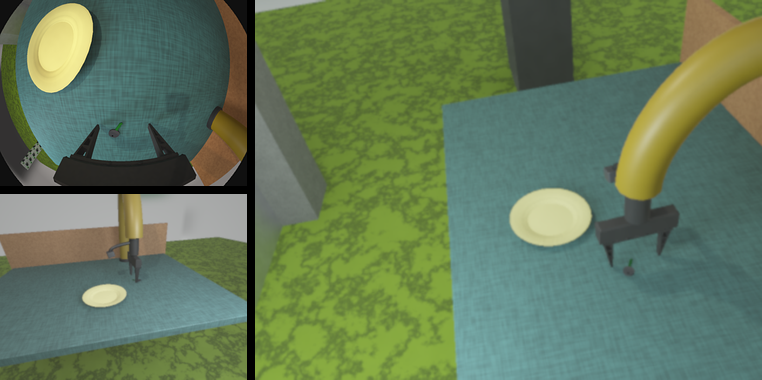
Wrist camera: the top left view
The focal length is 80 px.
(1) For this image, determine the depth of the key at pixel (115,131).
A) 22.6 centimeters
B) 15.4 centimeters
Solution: B
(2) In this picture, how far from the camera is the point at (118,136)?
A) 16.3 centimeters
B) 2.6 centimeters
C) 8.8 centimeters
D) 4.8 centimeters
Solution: A
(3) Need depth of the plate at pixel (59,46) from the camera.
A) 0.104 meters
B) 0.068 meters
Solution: A
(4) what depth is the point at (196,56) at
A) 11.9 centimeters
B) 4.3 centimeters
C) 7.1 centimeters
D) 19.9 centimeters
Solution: A
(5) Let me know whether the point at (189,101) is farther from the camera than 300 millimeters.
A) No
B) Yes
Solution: A
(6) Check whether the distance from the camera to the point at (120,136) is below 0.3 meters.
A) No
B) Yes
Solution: B
